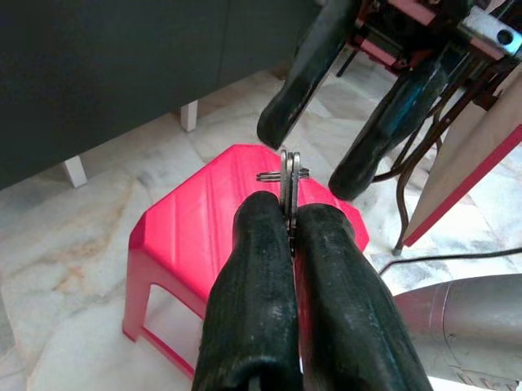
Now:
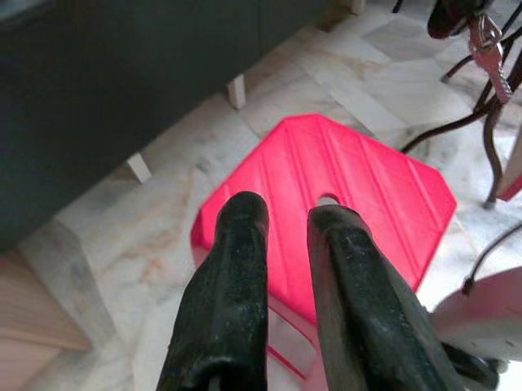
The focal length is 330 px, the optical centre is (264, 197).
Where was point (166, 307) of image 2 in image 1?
[82, 319]
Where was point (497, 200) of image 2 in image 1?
[403, 247]
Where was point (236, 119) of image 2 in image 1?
[183, 140]
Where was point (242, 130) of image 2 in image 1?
[188, 152]
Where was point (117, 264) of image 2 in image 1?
[30, 268]
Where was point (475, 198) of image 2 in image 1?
[387, 245]
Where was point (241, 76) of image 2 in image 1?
[196, 102]
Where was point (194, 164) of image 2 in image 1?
[135, 177]
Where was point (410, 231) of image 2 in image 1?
hidden
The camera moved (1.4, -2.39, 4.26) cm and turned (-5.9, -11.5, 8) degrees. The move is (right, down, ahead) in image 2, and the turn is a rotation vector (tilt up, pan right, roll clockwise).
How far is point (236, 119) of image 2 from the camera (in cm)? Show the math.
In image 1: (183, 140)
Lens distortion: small
Corrected for the turn = (183, 140) rotated by (5.9, 11.5, -8) degrees = (240, 114)
Parallax in y = 114 − 119 = -5 px, too small to triangulate
Depth ≈ 110.1 cm
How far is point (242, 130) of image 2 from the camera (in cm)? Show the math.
In image 1: (188, 152)
Lens distortion: small
Corrected for the turn = (188, 152) rotated by (5.9, 11.5, -8) degrees = (247, 125)
Parallax in x = 247 − 242 = 5 px, too small to triangulate
Depth ≈ 107.3 cm
